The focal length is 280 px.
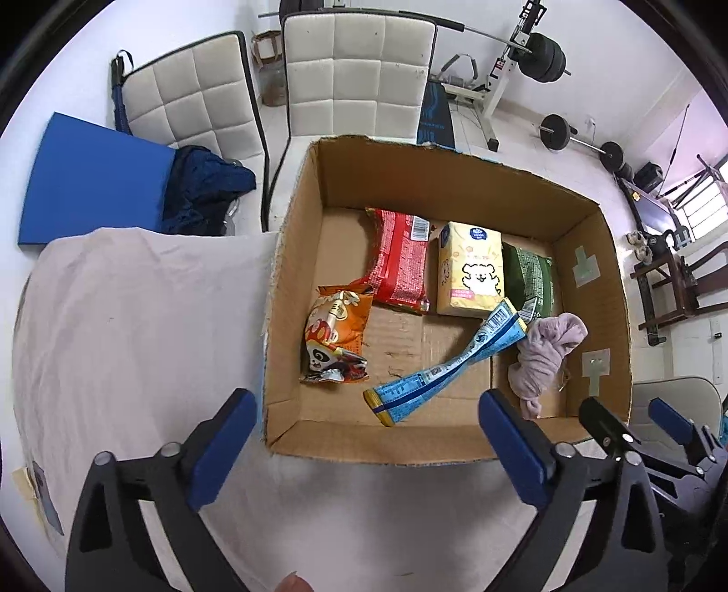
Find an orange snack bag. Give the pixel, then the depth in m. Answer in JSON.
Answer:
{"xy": [334, 337], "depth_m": 0.226}

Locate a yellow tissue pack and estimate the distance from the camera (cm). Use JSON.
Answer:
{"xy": [471, 270], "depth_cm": 25.9}

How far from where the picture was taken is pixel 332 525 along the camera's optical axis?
228 millimetres

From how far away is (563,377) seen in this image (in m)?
0.28

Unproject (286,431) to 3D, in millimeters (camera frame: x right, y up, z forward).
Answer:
(-62, -96, 197)

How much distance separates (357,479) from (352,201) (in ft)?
0.98

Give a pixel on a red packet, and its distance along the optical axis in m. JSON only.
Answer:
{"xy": [398, 262], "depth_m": 0.270}

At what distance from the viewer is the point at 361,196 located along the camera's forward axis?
293 mm

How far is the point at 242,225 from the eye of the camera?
646mm

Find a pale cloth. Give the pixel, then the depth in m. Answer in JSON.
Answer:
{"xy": [136, 318], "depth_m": 0.260}

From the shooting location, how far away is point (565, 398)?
0.27 metres

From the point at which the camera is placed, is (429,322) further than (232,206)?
No

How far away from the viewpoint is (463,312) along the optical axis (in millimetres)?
269

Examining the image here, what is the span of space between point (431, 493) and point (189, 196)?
2.619 feet

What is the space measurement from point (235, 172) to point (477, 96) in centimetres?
167.4

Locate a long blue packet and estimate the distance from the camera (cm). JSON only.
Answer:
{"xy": [450, 364], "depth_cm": 24.0}

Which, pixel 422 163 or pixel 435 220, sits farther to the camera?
pixel 435 220

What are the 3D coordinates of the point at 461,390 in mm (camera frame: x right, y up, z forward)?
(100, -86, 275)

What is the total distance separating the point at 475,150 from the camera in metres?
1.35

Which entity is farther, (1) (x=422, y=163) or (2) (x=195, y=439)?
(1) (x=422, y=163)

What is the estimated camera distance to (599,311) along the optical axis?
0.777 feet

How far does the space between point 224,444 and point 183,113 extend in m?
0.84

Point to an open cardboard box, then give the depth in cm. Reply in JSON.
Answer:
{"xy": [291, 291], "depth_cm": 21.4}
